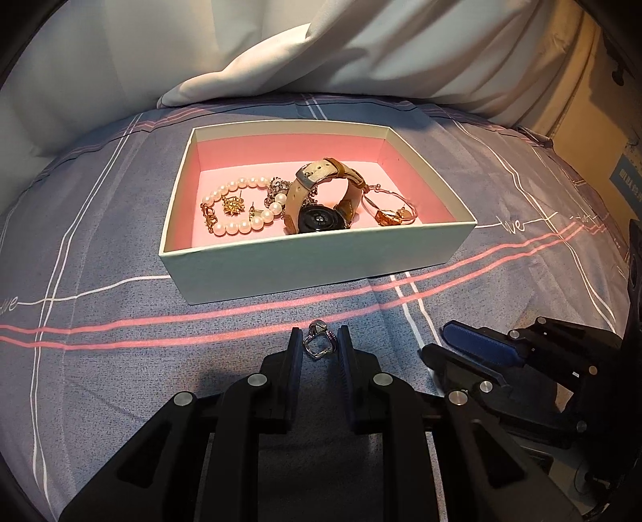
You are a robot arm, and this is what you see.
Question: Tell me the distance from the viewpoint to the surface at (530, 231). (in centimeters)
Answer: 23.5 centimeters, roughly.

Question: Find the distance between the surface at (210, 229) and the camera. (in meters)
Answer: Depth: 0.169 meters.

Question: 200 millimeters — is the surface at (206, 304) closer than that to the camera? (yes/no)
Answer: yes

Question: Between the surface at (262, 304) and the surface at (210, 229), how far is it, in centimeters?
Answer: Straight line: 7.3 centimeters.

